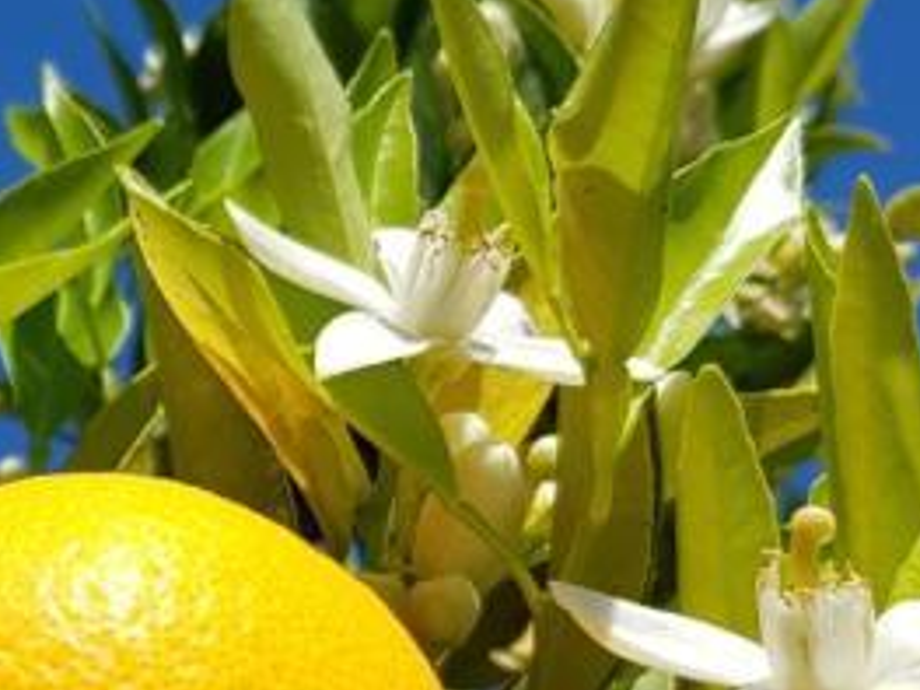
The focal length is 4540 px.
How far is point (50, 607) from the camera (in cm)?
41.9
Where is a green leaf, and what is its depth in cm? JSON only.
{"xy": [634, 99], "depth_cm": 45.7}
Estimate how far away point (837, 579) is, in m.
0.449
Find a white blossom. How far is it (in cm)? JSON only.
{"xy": [414, 299], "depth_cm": 46.6}
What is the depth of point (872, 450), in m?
0.448
